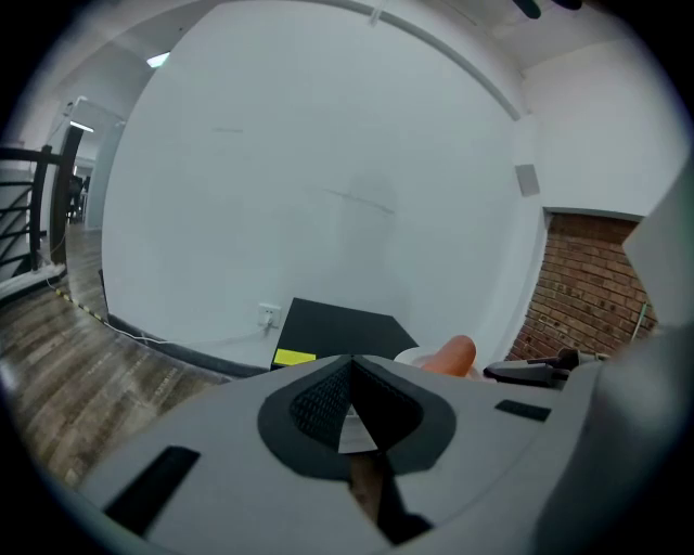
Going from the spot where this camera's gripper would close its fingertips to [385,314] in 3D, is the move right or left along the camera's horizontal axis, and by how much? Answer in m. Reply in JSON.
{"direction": "right", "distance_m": 0.153}

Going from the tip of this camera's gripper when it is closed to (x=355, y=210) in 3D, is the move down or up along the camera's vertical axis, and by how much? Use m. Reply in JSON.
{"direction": "up", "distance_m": 0.288}

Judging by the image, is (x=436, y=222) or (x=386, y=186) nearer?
(x=386, y=186)

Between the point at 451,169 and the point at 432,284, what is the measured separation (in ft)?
1.789

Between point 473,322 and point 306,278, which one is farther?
point 473,322

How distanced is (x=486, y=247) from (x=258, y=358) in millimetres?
1279

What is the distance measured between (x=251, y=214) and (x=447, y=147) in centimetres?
87.1

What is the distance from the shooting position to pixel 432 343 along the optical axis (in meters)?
0.815

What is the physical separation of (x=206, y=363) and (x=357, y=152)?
43.18 inches

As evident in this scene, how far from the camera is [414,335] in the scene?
766 millimetres

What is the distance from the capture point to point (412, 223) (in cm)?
62.0

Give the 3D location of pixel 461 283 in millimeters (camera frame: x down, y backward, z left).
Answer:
(39, -756, -595)

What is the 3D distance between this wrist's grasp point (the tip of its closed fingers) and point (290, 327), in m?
0.337

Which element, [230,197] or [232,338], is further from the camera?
[232,338]

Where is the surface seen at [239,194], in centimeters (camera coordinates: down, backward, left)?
(-27.8, -46.5, 36.9)

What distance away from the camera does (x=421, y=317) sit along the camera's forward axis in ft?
2.442

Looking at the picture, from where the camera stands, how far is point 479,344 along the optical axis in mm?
957

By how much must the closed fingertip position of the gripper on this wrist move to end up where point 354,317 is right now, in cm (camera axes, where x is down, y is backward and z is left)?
(9.2, -45.7, -1.5)

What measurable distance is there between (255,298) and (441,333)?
935mm

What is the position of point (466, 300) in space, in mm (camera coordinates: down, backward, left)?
(140, -799, -671)

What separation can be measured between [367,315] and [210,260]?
2.035ft

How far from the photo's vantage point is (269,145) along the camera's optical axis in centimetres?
44.2

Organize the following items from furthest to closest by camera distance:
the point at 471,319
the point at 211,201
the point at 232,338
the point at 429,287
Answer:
the point at 471,319 > the point at 429,287 > the point at 232,338 > the point at 211,201

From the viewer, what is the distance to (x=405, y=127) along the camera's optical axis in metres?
0.508

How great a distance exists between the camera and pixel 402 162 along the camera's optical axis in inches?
21.58

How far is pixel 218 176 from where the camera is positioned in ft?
1.408

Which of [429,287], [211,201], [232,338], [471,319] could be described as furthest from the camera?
[471,319]
